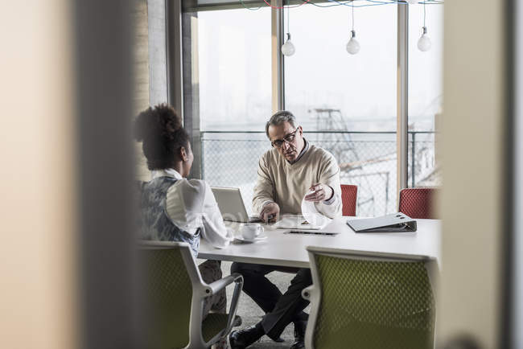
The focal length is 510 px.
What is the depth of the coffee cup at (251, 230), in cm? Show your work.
Edges: (239, 229), (263, 229)
Real size: about 11.1 cm
Apparent size = 263 - 239 = 24 px
Distance = focal length * real size / apparent size = 510 * 11.1 / 24 = 235.9 cm
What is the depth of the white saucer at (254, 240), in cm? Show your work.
Edges: (233, 239), (266, 238)
Real size: about 15.4 cm
Apparent size = sqrt((266 - 233)^2 + (239 - 238)^2) = 33 px
Distance = focal length * real size / apparent size = 510 * 15.4 / 33 = 238.0 cm
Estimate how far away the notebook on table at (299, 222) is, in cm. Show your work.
Edges: (276, 222), (330, 222)
Real size: about 28.8 cm
Apparent size = 330 - 276 = 54 px
Distance = focal length * real size / apparent size = 510 * 28.8 / 54 = 272.0 cm
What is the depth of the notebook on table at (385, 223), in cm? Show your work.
Edges: (346, 224), (416, 221)
Real size: about 33.9 cm
Apparent size = sqrt((416 - 346)^2 + (224 - 221)^2) = 70 px
Distance = focal length * real size / apparent size = 510 * 33.9 / 70 = 247.0 cm
